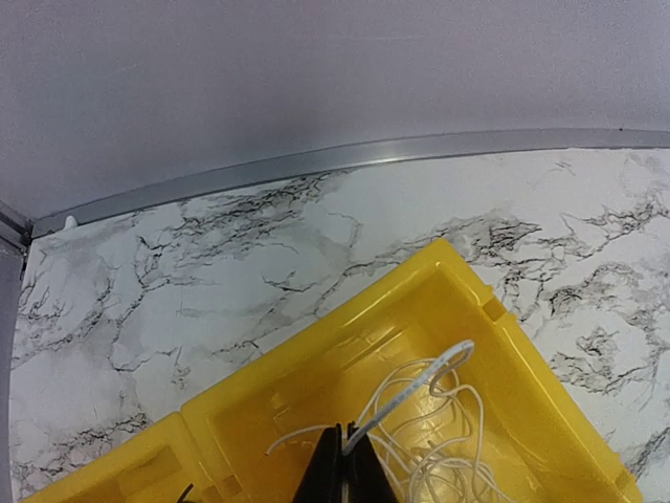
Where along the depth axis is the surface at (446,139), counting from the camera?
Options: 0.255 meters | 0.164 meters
0.255 meters

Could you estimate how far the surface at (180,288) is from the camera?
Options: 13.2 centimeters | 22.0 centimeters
22.0 centimeters

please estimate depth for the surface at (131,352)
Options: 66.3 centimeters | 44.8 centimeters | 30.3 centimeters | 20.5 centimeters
20.5 centimeters

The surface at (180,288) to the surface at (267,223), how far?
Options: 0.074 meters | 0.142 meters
0.074 meters

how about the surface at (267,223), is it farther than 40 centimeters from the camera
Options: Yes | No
No

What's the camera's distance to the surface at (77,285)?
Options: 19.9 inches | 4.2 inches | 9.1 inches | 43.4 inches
9.1 inches

